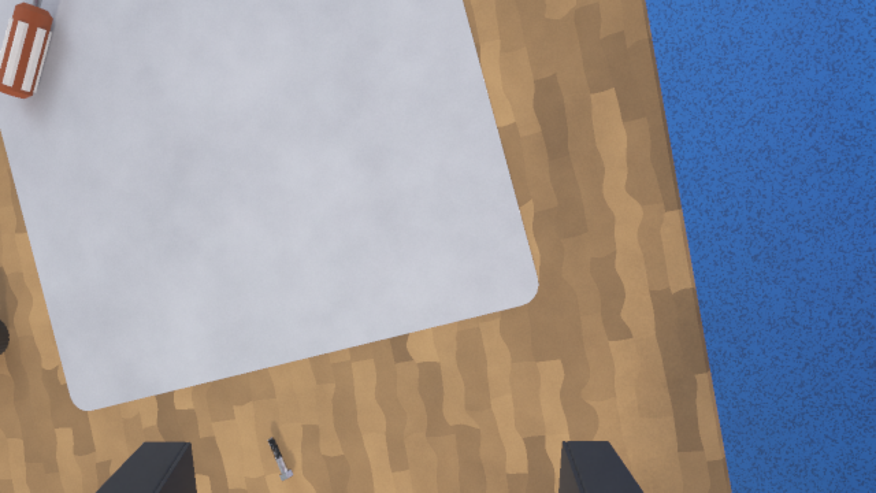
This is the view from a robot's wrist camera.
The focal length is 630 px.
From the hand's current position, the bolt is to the left.
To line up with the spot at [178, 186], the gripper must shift left.
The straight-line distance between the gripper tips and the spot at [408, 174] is 7.9 in.
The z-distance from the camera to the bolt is 12.7 in.
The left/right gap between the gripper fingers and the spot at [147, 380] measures 5.6 in left.
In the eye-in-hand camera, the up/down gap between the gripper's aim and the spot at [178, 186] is 0.5 in up.
